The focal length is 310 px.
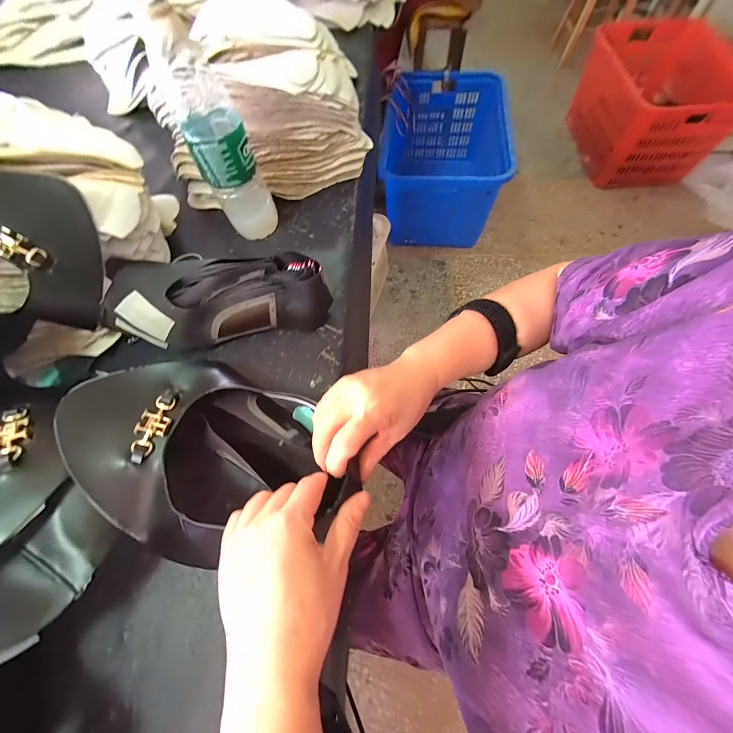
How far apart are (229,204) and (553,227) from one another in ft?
4.525

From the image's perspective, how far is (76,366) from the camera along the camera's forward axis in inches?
14.34

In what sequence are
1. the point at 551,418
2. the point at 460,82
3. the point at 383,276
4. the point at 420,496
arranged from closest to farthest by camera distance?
the point at 551,418 < the point at 420,496 < the point at 383,276 < the point at 460,82

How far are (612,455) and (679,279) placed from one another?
109 millimetres

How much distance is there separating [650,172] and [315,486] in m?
1.872

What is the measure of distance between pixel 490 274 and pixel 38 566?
1.362m

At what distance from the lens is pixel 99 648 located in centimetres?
26.1

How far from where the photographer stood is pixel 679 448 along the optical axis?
0.141 m

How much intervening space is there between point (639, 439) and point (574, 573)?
76 mm

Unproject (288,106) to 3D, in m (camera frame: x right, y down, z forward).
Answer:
(-0.099, -0.328, 0.391)

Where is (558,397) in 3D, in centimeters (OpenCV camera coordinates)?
(12.7, 2.1, 20.5)

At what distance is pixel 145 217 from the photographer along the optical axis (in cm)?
37.3

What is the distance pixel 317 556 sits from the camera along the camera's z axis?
0.177 metres

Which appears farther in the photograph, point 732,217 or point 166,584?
point 732,217

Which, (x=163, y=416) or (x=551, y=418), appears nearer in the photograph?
(x=551, y=418)

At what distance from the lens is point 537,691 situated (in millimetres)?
148

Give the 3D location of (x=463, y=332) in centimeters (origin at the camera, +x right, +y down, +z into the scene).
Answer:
(8.6, -3.0, 27.3)

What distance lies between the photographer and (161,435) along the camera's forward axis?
267 millimetres

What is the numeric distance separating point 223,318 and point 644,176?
5.984 ft

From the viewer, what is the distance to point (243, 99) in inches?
14.59

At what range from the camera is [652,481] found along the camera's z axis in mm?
144

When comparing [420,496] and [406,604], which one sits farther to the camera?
[406,604]

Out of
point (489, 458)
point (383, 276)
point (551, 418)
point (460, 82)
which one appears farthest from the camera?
point (460, 82)
